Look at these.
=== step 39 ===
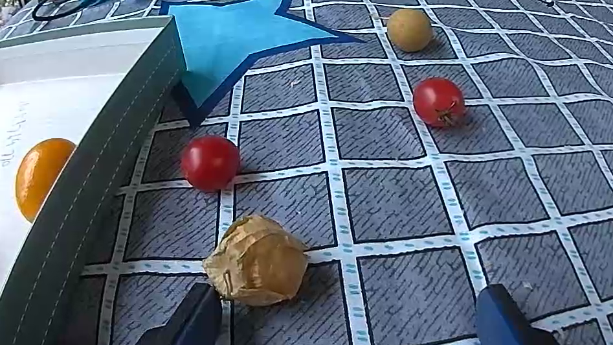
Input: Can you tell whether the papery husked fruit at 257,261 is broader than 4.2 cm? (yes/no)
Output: no
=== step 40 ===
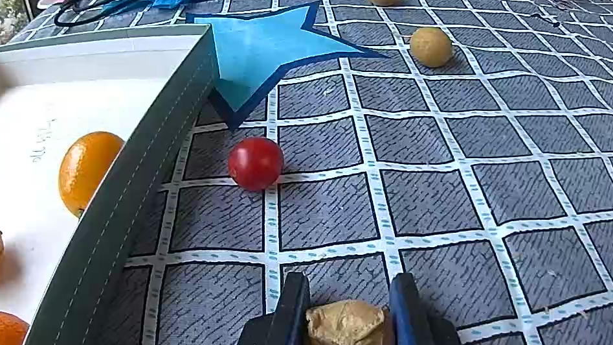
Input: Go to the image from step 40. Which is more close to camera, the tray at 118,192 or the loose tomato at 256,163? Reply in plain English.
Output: The tray.
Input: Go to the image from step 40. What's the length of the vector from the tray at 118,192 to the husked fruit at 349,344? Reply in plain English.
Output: It comes to 9.5 cm.
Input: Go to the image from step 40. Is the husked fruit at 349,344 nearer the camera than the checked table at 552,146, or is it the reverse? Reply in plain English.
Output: It's the husked fruit.
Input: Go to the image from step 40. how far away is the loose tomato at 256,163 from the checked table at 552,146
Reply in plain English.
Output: Estimated: 14.6 cm.
